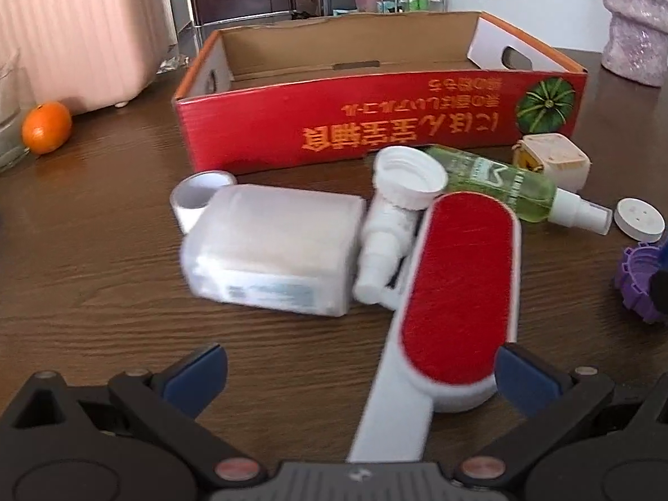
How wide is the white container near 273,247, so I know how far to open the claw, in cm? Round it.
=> Approx. 9 centimetres
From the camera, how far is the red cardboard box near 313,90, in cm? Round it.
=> Approx. 27 centimetres
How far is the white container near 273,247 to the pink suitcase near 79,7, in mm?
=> Approx. 405 millimetres
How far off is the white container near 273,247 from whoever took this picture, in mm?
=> Approx. 198 millimetres
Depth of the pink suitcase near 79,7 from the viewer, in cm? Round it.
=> Approx. 33 centimetres
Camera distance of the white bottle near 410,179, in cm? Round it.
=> Approx. 23 centimetres
